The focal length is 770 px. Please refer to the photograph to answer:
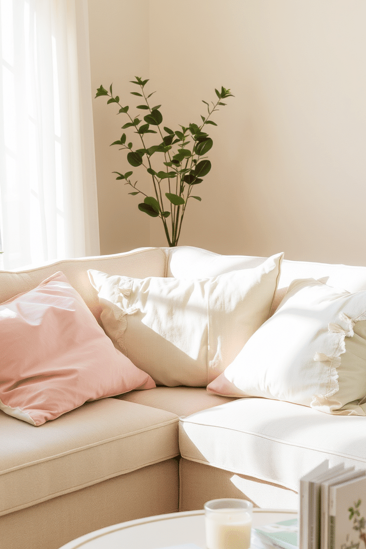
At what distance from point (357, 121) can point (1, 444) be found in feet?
7.97

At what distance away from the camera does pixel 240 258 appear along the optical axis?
2.77m

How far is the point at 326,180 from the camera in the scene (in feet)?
12.3

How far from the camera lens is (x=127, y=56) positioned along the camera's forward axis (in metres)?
4.26

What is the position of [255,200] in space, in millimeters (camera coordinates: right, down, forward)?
(383, -390, 4051)

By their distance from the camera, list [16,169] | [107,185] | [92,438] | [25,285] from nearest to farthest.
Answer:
1. [92,438]
2. [25,285]
3. [16,169]
4. [107,185]

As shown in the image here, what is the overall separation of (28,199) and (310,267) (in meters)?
1.54

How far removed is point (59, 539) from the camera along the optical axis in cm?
197

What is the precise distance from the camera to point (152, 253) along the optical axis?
2.96 meters

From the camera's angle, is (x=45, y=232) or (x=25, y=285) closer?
(x=25, y=285)

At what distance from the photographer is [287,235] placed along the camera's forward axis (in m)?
3.94

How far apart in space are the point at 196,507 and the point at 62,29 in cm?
237

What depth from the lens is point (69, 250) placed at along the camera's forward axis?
3.67 metres

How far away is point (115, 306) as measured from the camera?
2.61 m

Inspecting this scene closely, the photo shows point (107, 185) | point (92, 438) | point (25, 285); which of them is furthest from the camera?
point (107, 185)

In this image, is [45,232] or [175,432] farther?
[45,232]

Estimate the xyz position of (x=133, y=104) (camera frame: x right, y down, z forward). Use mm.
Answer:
(-277, -957, 4344)

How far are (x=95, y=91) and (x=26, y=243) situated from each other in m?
1.01

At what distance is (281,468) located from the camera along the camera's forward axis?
77.5 inches

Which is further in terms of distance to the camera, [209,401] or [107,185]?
[107,185]

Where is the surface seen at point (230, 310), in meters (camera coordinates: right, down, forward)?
(0.16, 0.12, 2.50)

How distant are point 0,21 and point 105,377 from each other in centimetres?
191

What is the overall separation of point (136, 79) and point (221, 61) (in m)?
0.47
